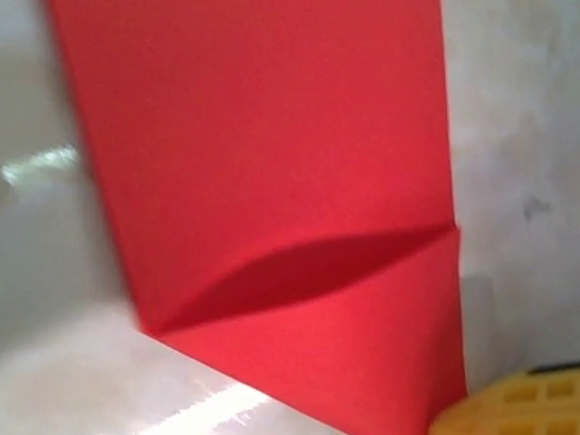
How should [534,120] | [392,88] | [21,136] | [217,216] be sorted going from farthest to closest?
[534,120] → [392,88] → [217,216] → [21,136]

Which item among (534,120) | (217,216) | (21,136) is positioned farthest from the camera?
(534,120)

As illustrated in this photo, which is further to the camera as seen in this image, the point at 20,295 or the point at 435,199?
the point at 435,199

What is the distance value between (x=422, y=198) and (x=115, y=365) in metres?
0.093

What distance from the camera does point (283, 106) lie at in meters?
0.141

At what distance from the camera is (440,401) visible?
0.574 ft

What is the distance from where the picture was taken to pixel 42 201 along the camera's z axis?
0.380 ft

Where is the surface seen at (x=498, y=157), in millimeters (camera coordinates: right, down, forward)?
(65, -19, 183)

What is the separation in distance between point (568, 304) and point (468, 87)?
0.094m

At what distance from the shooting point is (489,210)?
0.600ft

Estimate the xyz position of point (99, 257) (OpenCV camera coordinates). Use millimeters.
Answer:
(-39, 8, 122)

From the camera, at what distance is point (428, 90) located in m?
0.164

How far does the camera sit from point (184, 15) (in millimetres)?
126

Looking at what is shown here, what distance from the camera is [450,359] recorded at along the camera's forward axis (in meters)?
0.178

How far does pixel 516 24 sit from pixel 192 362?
0.139 metres

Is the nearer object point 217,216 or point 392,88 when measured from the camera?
point 217,216

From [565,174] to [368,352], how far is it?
101 millimetres

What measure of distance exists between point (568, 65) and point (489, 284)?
0.080m

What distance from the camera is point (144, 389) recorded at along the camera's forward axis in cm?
12.9

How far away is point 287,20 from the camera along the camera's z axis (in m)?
0.139

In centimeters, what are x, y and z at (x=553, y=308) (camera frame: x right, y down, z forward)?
(9.5, 3.3, 20.6)

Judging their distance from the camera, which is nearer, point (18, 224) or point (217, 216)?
point (18, 224)
